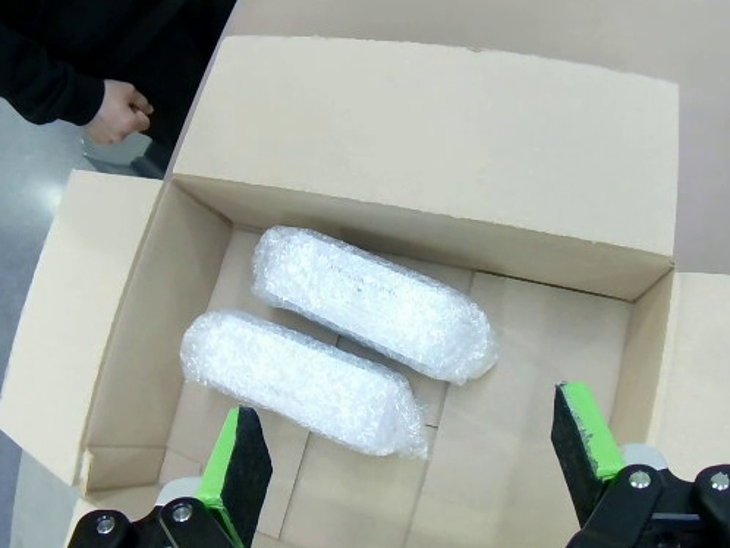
How far from the camera would you say the cardboard box located at (x=449, y=157) is?
approximately 0.317 metres
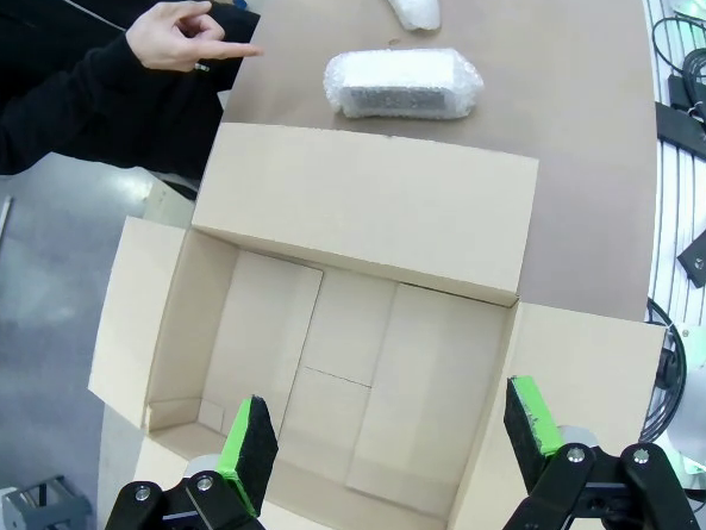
How far from the camera would you say the box located at (x=361, y=212) is?
approximately 0.391 metres
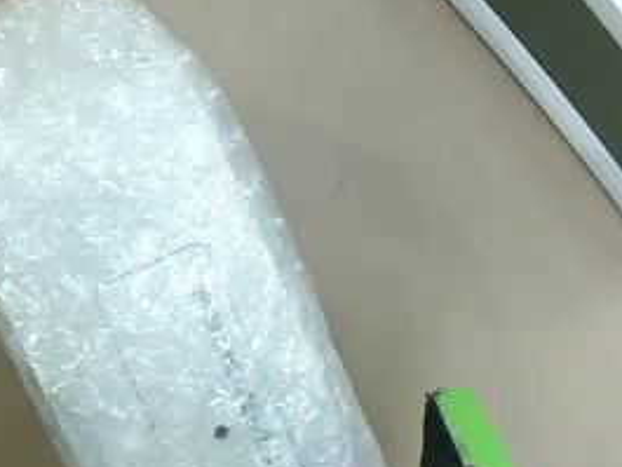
How far from the camera would you say the wrapped clock located at (x=160, y=461) is?
approximately 0.146 metres
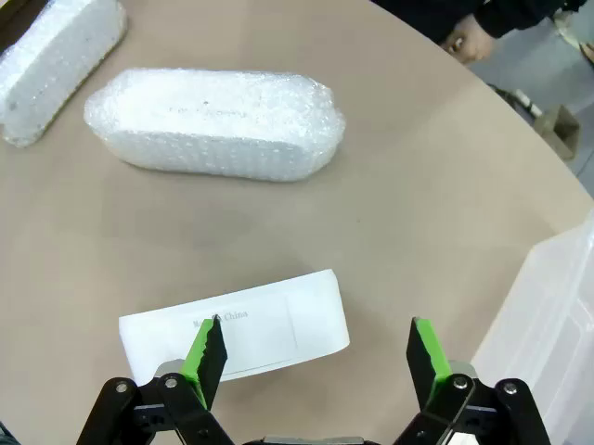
How far from the camera would you say point (x=88, y=256) is?
approximately 0.240 metres
